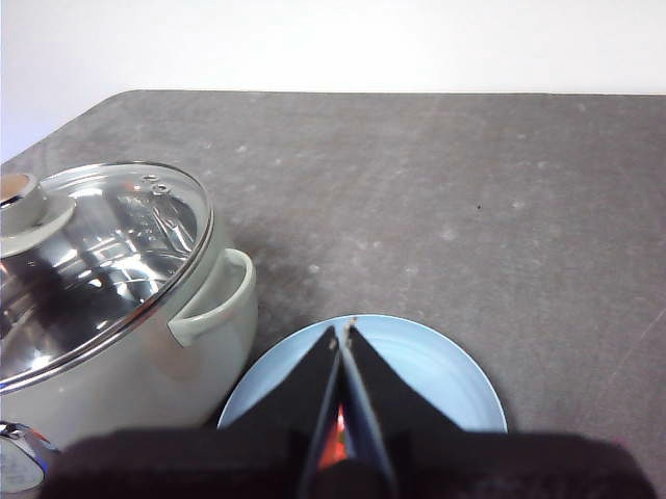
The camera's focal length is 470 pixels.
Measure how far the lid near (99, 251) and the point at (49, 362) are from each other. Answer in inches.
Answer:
7.5 inches
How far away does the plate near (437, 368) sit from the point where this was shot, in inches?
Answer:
14.3 inches
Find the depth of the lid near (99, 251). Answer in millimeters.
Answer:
429 millimeters
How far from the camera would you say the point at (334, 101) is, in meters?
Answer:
0.783 meters
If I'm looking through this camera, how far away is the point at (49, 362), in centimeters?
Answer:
25.9 centimeters
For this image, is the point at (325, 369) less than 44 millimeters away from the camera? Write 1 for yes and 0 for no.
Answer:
0
